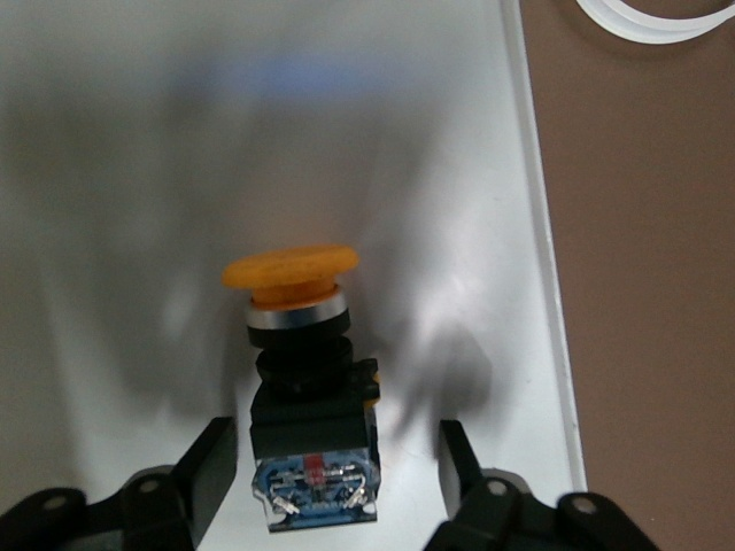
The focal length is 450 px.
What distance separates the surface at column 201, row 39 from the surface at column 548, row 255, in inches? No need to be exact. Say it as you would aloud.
Five inches
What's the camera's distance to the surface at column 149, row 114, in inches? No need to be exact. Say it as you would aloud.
Six inches
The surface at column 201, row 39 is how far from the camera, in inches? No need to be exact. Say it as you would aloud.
Six inches
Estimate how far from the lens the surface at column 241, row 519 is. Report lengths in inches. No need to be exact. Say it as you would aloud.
Six inches
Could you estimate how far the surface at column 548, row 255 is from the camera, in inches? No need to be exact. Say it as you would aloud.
Six inches
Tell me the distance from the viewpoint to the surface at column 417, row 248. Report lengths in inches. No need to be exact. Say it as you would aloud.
Six inches
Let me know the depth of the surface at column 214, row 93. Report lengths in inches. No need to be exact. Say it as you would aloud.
Six inches
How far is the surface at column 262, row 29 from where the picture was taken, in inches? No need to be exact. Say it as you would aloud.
Six inches
